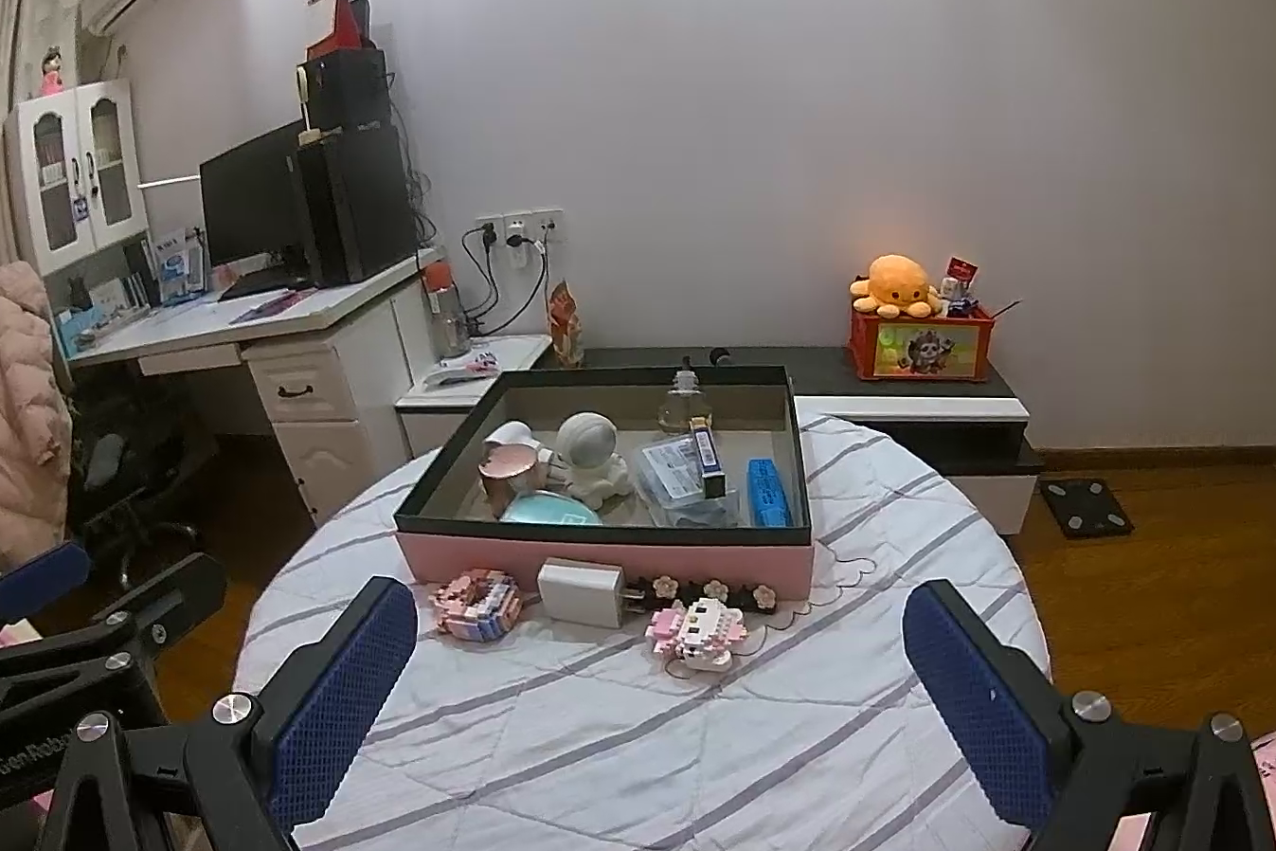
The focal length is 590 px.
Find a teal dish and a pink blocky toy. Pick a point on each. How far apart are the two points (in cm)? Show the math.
Teal dish: pixel (543, 507), depth ≈ 40.4 cm
Pink blocky toy: pixel (695, 636), depth ≈ 31.0 cm
Offset in the image plane ≈ 11.7 cm
Depth offset = 40.4 − 31.0 = 9.4 cm
Straight-line distance = √(offset in the image plane² + depth offset²) = √(11.7² + 9.4²) = 15.0 cm
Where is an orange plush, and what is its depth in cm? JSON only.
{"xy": [895, 289], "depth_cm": 119.9}
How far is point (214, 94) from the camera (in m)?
1.347
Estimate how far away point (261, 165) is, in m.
1.291
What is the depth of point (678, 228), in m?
1.414
